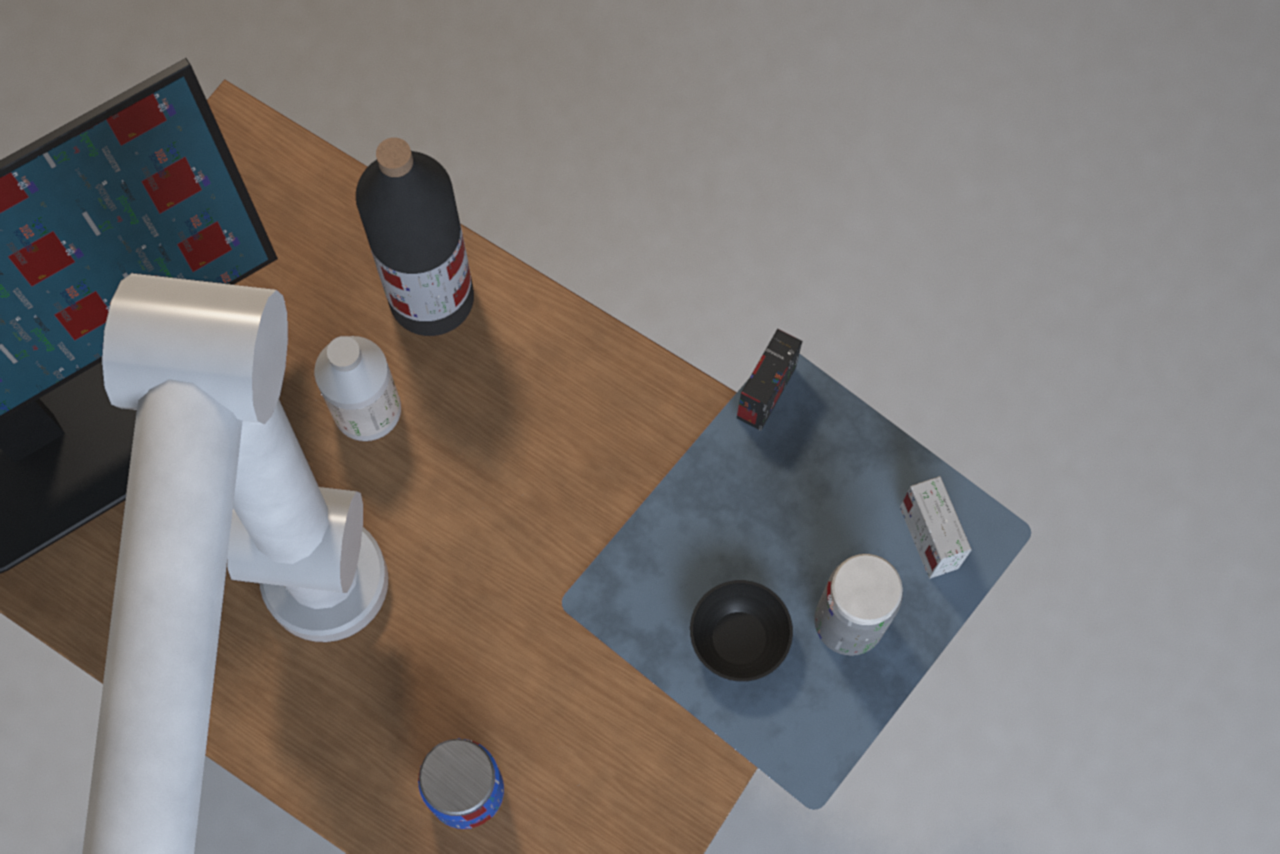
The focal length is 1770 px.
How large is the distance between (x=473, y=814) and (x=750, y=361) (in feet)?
4.074

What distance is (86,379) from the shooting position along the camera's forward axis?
1765 mm

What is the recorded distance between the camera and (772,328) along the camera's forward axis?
2.698m

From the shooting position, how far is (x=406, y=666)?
1683 mm

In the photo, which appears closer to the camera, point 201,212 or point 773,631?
point 201,212

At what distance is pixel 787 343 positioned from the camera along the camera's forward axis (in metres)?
1.710

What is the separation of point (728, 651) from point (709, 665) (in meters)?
0.036

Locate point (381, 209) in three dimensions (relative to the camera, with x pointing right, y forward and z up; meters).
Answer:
(-0.228, 1.557, 0.192)

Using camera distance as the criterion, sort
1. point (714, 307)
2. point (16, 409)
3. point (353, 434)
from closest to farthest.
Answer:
point (16, 409)
point (353, 434)
point (714, 307)

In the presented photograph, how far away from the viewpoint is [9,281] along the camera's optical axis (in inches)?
56.94

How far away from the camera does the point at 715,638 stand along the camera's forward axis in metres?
1.688

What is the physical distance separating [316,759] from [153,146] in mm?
595

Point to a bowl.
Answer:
(741,630)

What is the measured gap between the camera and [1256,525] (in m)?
2.602

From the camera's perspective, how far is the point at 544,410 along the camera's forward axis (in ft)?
5.802

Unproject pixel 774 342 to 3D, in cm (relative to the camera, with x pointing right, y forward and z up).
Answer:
(13.0, 171.0, 8.2)

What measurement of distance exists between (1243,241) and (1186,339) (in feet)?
0.642

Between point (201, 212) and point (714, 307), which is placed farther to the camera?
point (714, 307)
